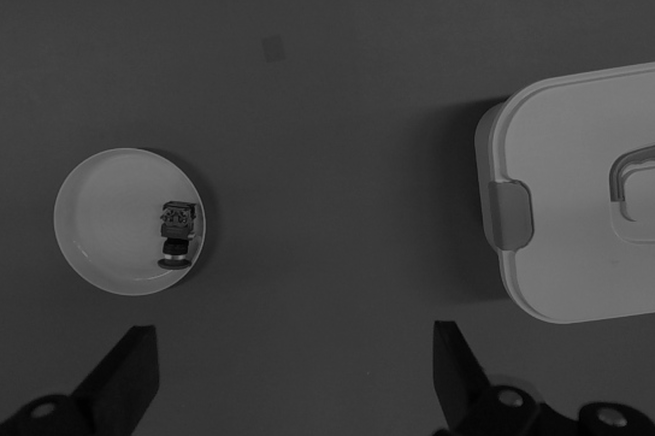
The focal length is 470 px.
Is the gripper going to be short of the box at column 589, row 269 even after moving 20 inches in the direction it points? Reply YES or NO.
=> NO
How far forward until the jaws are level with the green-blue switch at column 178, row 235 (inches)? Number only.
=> 15.1
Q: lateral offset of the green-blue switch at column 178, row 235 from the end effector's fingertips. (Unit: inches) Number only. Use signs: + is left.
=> 6.6
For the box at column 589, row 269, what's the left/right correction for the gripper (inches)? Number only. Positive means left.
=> -10.1
